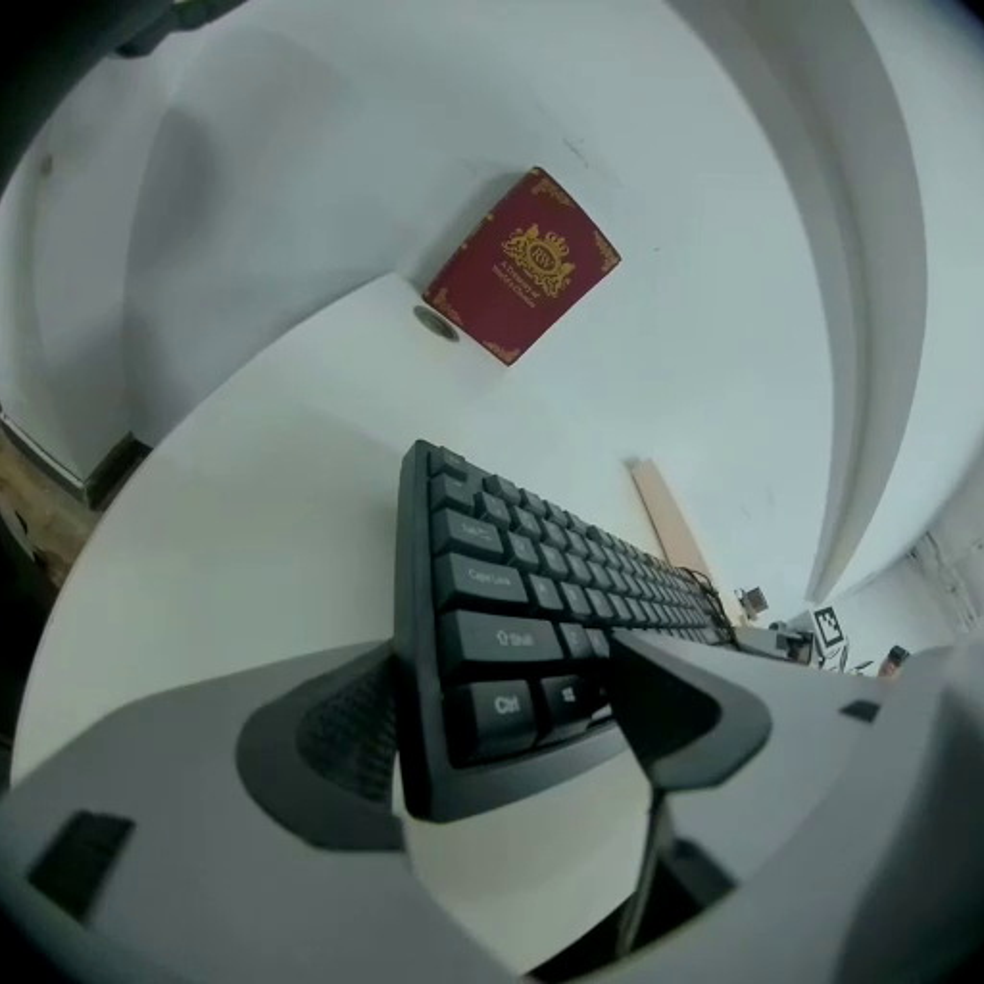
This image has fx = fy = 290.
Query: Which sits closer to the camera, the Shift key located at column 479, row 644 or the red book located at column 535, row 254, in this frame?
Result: The Shift key.
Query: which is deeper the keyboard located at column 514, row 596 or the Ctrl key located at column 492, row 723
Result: The keyboard.
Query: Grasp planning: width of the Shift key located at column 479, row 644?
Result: Approx. 0.019 metres.
